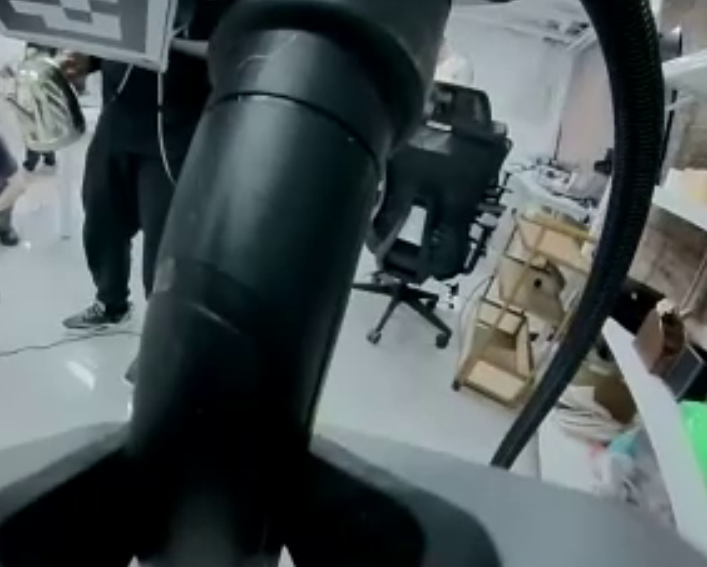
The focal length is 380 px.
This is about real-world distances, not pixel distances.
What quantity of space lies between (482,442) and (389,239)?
0.890m

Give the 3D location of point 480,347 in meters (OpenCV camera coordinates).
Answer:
(0.539, 0.269, 1.684)

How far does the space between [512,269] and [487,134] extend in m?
0.714

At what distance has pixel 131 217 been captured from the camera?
950 mm

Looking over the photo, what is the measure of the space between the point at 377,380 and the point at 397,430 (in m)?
0.260

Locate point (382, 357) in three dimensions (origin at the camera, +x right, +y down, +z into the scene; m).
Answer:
(0.132, 0.326, 1.746)

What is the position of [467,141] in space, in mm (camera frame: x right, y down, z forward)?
(452, -519, 1440)

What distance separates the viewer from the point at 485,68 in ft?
14.585

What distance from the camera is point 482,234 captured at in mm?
1858

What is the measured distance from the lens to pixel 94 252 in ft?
3.238

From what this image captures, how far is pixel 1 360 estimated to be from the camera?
2.998ft

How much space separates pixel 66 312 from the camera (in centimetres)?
123.5

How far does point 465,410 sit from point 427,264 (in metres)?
0.615

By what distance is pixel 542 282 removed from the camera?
1.820 metres

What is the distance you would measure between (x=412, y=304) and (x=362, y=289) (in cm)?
28.0

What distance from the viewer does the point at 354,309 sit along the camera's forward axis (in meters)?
2.025

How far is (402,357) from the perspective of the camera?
1795 millimetres
